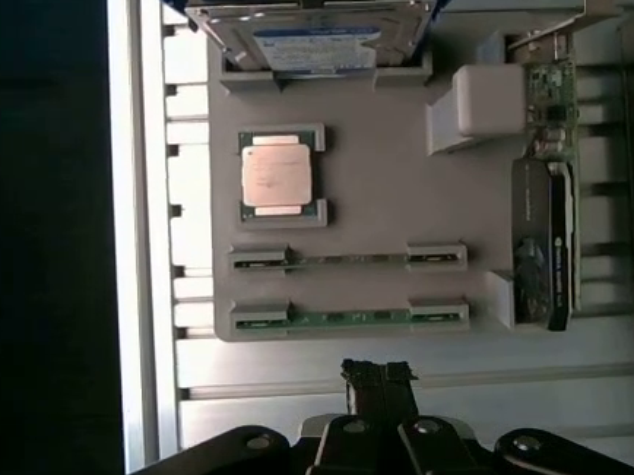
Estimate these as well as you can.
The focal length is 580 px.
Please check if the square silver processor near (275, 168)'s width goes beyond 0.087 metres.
No.

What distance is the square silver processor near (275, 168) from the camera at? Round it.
0.36 metres.

